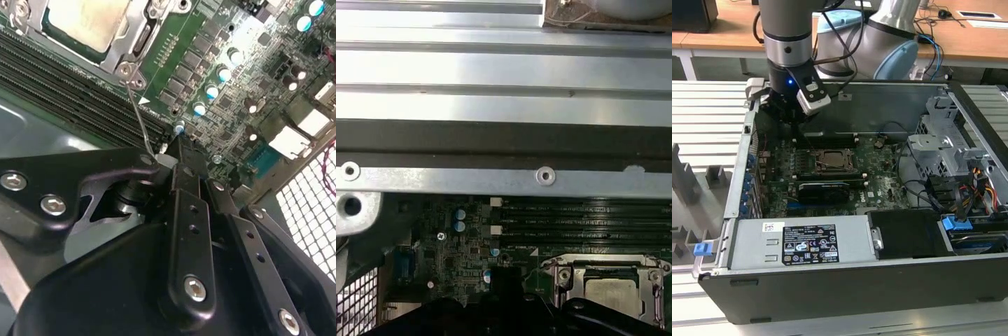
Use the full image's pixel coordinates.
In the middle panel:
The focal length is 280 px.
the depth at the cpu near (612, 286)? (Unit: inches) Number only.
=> 8.3
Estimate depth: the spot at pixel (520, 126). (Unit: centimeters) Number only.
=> 7.2
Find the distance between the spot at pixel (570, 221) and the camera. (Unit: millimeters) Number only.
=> 220
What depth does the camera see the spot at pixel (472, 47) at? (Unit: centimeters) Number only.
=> 25.3
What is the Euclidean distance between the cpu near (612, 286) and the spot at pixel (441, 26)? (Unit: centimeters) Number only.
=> 26.2
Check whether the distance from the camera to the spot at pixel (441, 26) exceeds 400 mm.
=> Nope
